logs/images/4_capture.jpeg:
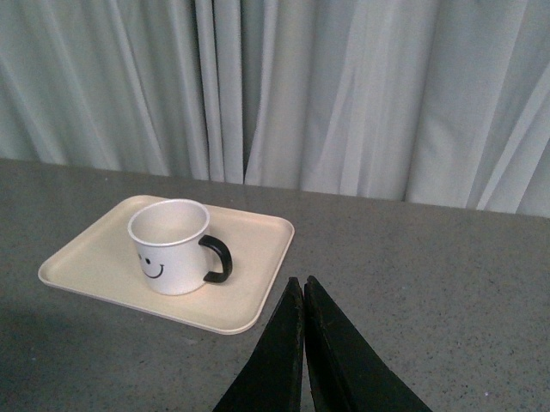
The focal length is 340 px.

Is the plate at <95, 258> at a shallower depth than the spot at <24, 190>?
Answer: Yes
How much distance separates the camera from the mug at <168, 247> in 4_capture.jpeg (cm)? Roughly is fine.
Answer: About 36 cm
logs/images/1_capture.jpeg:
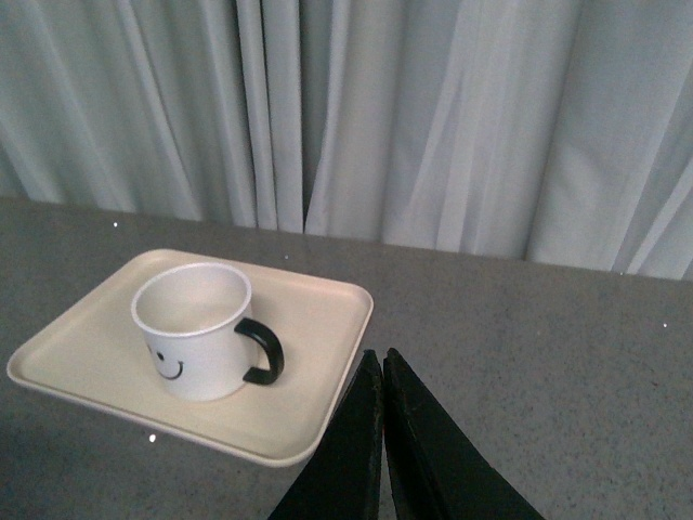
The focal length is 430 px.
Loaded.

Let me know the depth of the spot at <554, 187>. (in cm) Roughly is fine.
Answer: About 49 cm
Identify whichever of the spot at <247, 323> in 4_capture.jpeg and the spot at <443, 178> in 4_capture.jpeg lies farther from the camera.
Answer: The spot at <443, 178> in 4_capture.jpeg
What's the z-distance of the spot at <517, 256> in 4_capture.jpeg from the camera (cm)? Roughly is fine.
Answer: About 48 cm
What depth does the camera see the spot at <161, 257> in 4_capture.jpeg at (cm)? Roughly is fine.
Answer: About 37 cm
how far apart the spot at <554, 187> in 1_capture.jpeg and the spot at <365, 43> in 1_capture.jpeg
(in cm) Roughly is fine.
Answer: About 26 cm
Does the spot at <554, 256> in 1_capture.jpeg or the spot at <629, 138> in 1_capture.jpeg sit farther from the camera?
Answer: The spot at <554, 256> in 1_capture.jpeg
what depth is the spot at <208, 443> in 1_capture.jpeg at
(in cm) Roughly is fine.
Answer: About 33 cm
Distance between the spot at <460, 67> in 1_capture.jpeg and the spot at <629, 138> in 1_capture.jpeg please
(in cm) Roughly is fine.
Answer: About 18 cm
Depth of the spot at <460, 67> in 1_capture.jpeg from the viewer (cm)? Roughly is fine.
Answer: About 43 cm
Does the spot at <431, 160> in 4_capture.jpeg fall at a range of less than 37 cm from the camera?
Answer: No
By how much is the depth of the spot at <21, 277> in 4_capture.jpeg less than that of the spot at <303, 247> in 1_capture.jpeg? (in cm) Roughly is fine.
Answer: 14 cm
